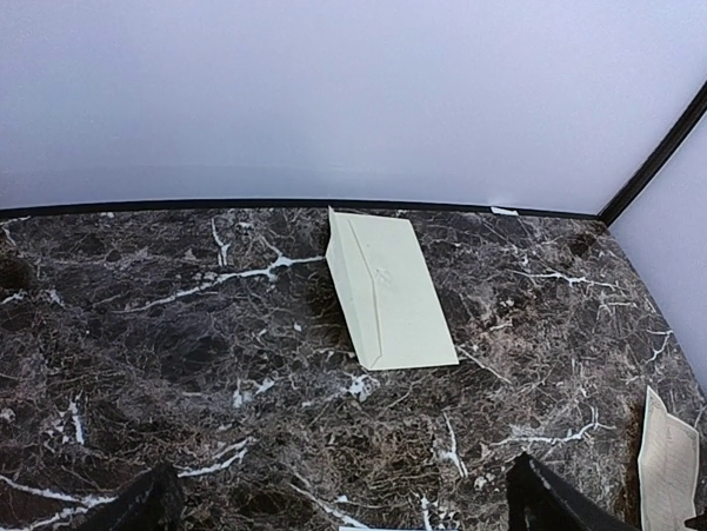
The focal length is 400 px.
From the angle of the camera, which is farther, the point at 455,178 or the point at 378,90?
the point at 455,178

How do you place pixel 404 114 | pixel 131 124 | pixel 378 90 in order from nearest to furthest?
pixel 131 124 → pixel 378 90 → pixel 404 114

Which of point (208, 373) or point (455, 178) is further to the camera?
point (455, 178)

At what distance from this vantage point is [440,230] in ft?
1.883

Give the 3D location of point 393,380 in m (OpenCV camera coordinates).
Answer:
(0.041, 0.117, 0.398)

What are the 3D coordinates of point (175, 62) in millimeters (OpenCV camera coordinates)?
(-174, -201, 339)

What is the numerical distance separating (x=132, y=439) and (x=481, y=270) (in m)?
0.473

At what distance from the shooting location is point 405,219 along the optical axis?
563mm

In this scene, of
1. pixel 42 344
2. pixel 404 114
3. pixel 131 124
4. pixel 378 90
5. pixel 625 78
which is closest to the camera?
pixel 42 344

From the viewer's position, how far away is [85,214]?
398 mm

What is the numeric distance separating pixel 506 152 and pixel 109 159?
558 mm

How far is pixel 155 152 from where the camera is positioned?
41.1 centimetres

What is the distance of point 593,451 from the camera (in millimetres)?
413

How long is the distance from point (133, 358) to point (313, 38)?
0.358 m

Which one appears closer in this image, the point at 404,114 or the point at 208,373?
the point at 208,373

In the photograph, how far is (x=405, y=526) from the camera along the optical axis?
1.001ft

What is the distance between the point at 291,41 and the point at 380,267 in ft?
0.905

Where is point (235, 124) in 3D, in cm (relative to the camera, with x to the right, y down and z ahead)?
(-13.1, -15.9, 42.1)

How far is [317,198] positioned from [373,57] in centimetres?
21.5

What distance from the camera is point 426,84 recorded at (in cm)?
45.2

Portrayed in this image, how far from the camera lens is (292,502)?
0.293 metres

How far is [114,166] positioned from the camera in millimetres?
403

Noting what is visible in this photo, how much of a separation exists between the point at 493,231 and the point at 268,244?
36.0 centimetres
